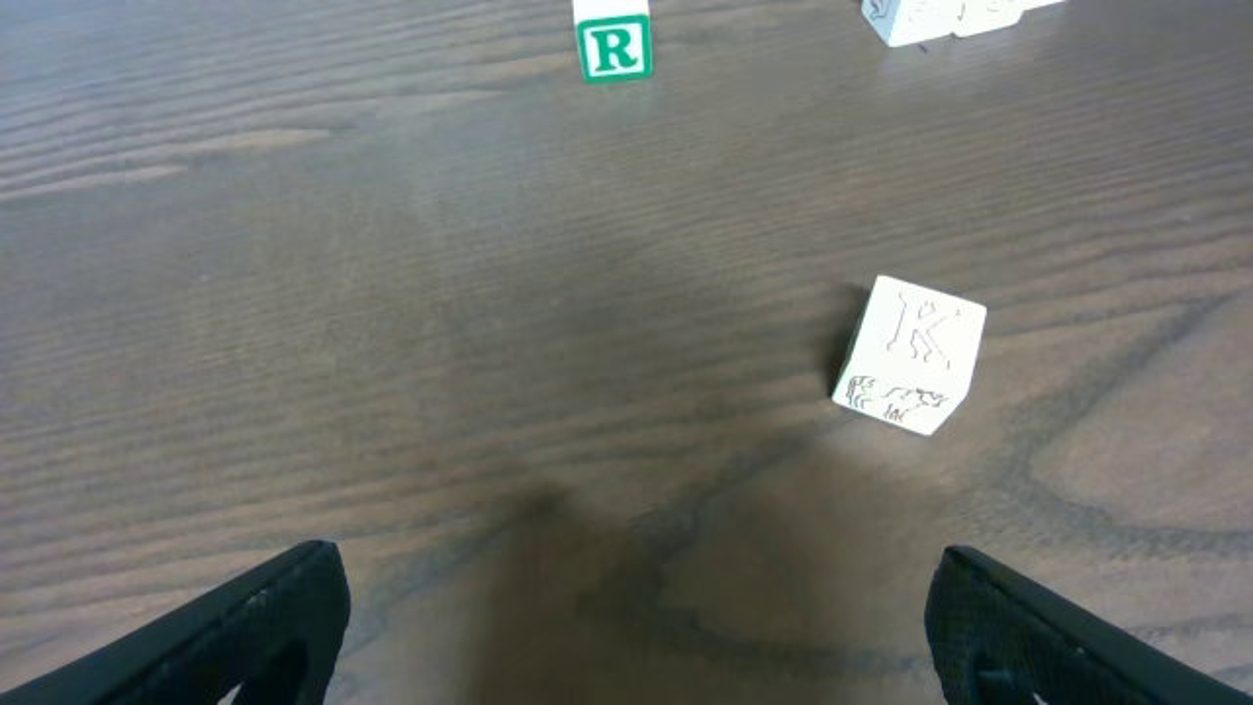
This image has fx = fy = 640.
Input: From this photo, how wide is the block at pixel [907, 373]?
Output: Maybe 3 cm.
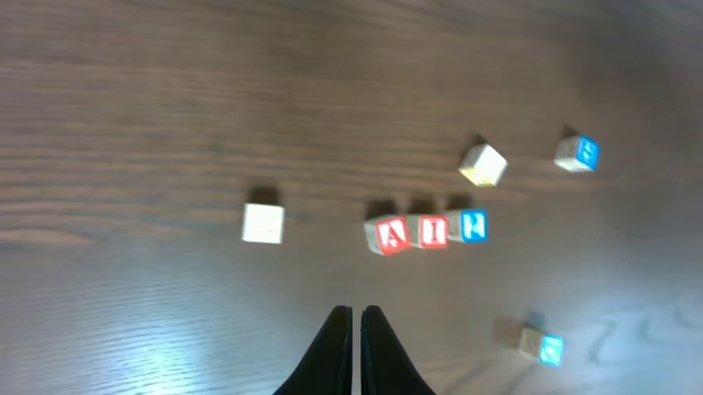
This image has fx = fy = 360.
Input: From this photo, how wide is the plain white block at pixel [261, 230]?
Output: Maybe 3 cm.
